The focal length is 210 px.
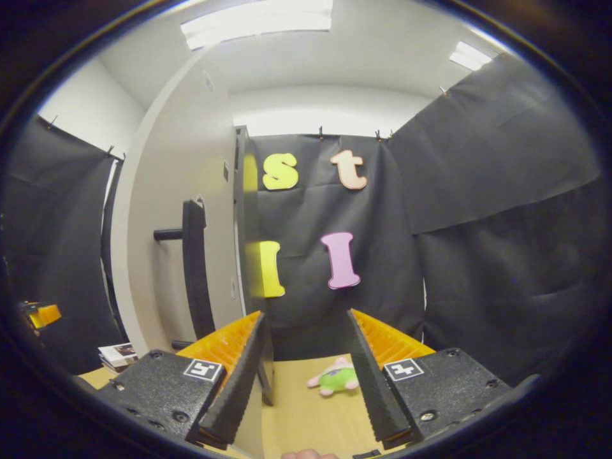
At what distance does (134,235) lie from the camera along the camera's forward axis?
9.5 cm

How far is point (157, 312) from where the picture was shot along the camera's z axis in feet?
0.35

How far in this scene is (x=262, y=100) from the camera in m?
1.24

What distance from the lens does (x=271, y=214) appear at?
1.03 meters

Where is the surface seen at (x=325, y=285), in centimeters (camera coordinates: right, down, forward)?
(9.7, 31.4, 98.0)

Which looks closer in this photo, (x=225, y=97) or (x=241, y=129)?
(x=225, y=97)

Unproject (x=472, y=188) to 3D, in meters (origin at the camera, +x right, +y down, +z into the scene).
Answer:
(0.672, -0.193, 0.612)

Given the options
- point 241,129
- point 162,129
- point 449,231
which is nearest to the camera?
point 162,129

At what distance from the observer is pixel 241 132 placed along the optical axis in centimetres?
51.2

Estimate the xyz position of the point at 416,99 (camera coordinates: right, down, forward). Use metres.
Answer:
(0.984, -1.313, 1.267)

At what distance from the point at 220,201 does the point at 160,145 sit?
0.22m

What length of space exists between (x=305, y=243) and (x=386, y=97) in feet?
4.95

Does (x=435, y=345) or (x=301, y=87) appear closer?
(x=435, y=345)

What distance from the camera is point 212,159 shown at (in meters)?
0.29

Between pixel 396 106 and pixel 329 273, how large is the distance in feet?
4.92

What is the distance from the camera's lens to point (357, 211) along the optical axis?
105.1 centimetres

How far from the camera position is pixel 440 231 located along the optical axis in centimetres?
82.0

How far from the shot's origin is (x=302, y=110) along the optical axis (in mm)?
1221

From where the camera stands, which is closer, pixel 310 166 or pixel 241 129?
pixel 241 129

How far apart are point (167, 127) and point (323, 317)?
104.1 centimetres

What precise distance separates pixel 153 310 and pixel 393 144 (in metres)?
1.33

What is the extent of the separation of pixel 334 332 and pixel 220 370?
1048 mm

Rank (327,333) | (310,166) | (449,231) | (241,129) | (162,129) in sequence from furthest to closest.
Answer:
(310,166) → (327,333) → (449,231) → (241,129) → (162,129)
